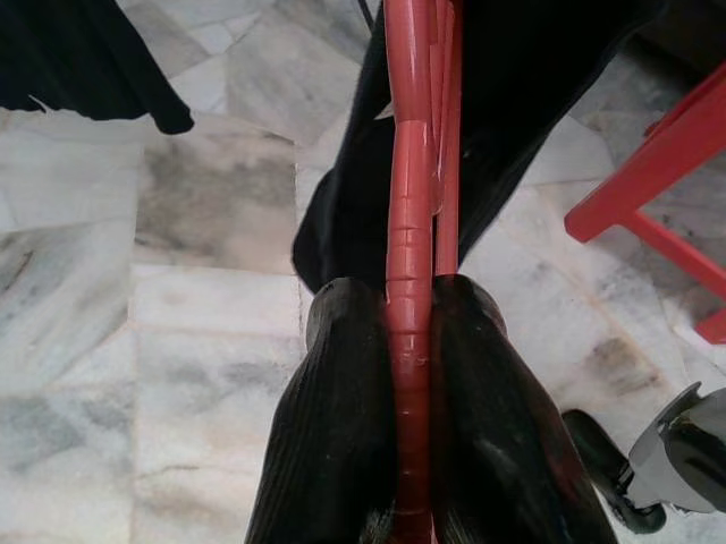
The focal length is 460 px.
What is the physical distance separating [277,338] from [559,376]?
0.488m

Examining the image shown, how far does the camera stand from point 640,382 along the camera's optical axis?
77.3cm

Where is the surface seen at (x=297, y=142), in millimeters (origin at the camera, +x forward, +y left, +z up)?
(941, 145, 266)

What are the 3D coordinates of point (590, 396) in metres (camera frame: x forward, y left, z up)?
(0.764, -0.372, -0.209)

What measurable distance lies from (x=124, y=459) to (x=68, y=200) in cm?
51.8

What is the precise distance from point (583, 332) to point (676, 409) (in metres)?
0.392

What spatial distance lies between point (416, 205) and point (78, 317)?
0.906 m

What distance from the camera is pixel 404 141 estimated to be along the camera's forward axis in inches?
3.70

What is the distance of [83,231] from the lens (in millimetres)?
878

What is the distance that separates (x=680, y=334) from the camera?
2.625ft

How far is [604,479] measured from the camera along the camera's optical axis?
0.692m

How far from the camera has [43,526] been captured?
699mm

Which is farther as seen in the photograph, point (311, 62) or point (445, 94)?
point (311, 62)

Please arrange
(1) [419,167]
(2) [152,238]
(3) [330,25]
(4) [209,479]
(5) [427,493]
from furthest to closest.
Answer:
(3) [330,25], (2) [152,238], (4) [209,479], (1) [419,167], (5) [427,493]

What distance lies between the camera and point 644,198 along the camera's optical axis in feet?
2.359

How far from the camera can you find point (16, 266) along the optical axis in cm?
85.6

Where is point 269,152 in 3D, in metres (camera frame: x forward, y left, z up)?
(0.933, 0.201, 0.243)

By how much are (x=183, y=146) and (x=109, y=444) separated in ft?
1.894

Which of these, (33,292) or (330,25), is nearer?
(33,292)

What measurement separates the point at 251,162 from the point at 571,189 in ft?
2.101

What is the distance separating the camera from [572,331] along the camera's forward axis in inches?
31.72

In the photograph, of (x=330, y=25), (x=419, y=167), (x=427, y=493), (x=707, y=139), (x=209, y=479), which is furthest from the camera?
(x=330, y=25)

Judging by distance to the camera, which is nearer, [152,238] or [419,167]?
[419,167]
